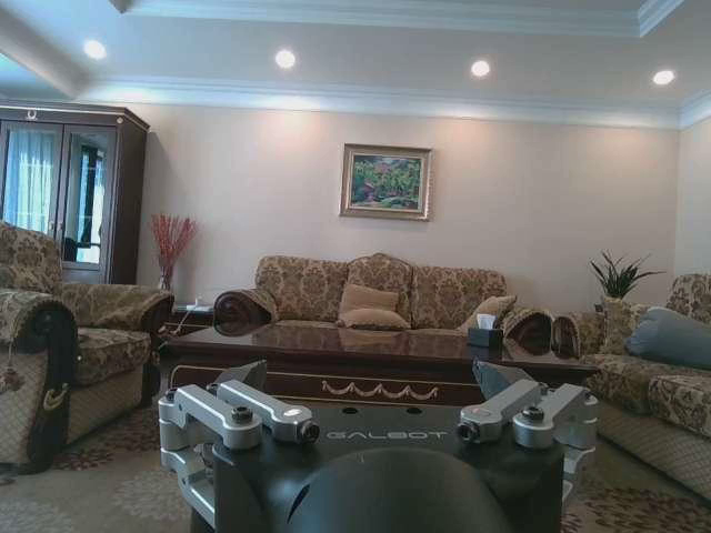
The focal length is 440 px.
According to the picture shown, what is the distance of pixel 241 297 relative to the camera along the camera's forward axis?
9.816 feet

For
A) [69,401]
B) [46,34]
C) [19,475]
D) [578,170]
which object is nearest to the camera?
[19,475]

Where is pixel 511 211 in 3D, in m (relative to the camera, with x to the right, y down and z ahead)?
(1.453, -0.526, 3.900)

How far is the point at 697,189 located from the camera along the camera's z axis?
368.1 centimetres

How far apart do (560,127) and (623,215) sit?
983mm

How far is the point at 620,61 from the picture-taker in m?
3.23

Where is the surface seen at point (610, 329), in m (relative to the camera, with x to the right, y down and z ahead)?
(1.519, 0.346, 2.516)

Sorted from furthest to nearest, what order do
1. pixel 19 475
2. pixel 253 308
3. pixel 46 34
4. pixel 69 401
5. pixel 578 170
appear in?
pixel 578 170 > pixel 46 34 > pixel 253 308 > pixel 69 401 > pixel 19 475

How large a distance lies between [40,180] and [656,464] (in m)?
4.62

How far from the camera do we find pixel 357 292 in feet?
11.53

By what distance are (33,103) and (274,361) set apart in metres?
3.44

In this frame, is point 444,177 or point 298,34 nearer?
point 298,34

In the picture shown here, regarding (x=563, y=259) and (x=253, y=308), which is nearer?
(x=253, y=308)

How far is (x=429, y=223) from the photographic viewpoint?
12.838 feet

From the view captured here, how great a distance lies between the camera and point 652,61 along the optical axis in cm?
320.6

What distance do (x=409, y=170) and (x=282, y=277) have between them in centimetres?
148.3

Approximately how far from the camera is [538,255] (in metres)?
3.88

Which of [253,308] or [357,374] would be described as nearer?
[357,374]

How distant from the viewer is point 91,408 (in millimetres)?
1927

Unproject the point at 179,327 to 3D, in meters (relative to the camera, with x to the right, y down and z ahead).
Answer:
(-1.196, 0.401, 3.053)

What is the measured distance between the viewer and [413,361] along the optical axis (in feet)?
5.59

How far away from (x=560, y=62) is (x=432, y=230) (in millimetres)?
1627

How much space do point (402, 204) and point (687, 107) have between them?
2.67 metres
